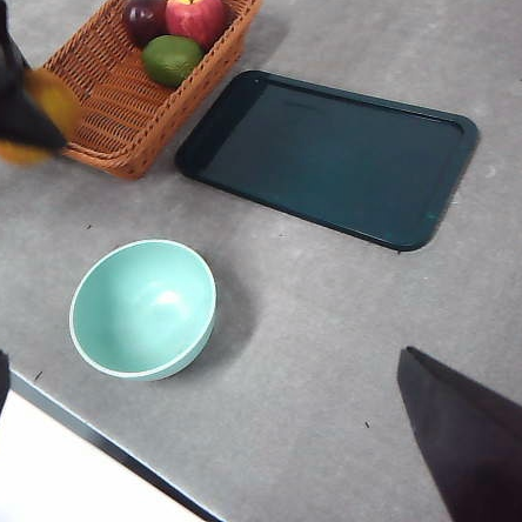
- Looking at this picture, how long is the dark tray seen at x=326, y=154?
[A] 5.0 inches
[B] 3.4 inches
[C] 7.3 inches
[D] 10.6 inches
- [D]
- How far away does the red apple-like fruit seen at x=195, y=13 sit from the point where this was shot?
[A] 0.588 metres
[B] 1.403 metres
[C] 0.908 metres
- [A]
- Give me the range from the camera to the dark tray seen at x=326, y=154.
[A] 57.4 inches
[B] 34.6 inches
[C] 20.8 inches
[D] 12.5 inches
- [C]
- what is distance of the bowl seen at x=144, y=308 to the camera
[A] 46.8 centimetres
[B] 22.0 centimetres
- [A]
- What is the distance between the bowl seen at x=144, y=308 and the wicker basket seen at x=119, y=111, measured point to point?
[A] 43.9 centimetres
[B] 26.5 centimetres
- [B]
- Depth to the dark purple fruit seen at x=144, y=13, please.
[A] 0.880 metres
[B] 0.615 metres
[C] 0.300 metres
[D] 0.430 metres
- [B]
